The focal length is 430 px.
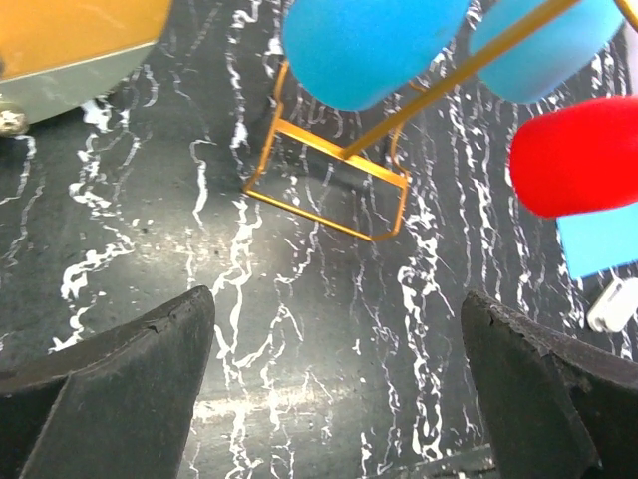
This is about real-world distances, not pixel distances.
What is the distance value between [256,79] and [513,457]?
42.0cm

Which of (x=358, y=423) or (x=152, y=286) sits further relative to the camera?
(x=358, y=423)

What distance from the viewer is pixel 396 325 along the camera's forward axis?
1.549 ft

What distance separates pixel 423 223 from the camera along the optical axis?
0.507 metres

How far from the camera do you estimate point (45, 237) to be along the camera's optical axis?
0.350 meters

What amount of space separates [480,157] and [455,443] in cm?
35.8

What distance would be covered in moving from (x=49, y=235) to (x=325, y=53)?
26.3 cm

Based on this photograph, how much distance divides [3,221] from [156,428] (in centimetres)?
31.6

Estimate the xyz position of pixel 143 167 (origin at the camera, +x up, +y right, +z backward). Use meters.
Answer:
(0.063, -0.153, -0.387)

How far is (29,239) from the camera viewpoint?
1.132 feet

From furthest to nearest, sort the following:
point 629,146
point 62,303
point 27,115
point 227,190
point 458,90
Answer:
point 458,90
point 227,190
point 62,303
point 27,115
point 629,146

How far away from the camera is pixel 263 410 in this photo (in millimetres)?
400

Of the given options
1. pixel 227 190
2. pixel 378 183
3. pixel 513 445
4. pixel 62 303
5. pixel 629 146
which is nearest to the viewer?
pixel 513 445

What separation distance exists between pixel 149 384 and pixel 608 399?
0.302 ft

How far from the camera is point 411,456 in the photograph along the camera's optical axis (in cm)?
45.8

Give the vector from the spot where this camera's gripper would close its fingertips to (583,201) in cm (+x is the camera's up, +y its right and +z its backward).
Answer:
(4.6, 17.7, -13.8)

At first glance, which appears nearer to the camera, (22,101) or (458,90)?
(22,101)

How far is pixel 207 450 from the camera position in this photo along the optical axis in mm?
376

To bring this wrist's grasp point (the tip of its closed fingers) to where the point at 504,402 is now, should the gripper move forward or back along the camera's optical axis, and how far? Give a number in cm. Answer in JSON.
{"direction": "back", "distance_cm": 4.4}

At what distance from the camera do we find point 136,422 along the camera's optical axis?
0.309 ft

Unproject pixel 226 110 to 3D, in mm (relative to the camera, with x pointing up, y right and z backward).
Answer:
(126, -89, -426)

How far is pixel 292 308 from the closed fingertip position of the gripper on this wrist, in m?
0.282

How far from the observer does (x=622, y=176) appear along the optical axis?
0.861 ft

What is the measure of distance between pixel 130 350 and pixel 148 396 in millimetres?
15

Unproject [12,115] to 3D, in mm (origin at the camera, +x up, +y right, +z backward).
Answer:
(82, -203, -296)

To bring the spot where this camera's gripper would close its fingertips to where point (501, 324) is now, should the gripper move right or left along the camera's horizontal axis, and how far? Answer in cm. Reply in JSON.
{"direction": "right", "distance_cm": 4.1}

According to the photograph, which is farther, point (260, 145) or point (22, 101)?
point (260, 145)
